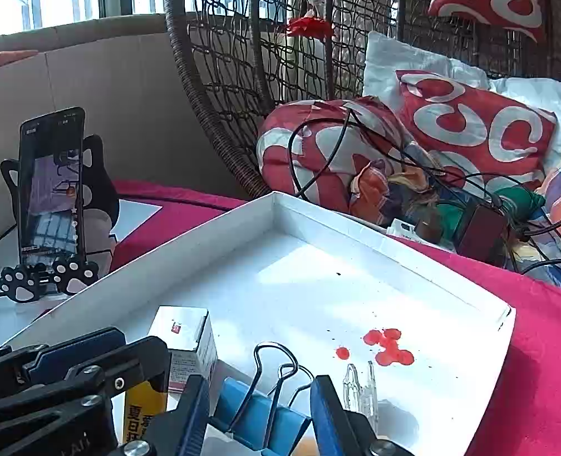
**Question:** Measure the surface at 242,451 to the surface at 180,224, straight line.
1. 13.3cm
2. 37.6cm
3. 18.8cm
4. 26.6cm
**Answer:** 4.

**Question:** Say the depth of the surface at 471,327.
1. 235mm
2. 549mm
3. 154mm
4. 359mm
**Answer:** 1.

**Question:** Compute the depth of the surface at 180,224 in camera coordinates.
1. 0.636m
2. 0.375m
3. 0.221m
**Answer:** 2.

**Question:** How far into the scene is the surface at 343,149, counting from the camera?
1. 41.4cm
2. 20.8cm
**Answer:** 1.

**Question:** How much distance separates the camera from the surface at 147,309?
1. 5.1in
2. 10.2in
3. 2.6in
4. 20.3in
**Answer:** 2.

